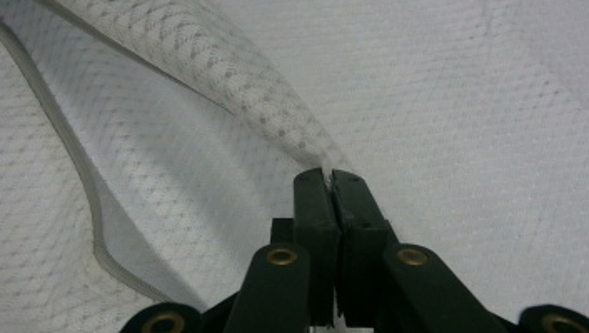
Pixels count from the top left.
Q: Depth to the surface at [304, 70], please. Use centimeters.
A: 18.5 centimeters.
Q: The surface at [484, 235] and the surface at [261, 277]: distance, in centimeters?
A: 13.7 centimeters.
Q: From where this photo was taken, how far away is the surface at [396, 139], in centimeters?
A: 17.7 centimeters.
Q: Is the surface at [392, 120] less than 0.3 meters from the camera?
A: Yep.
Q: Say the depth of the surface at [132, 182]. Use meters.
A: 0.159 meters.
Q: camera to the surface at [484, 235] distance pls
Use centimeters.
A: 16.5 centimeters.
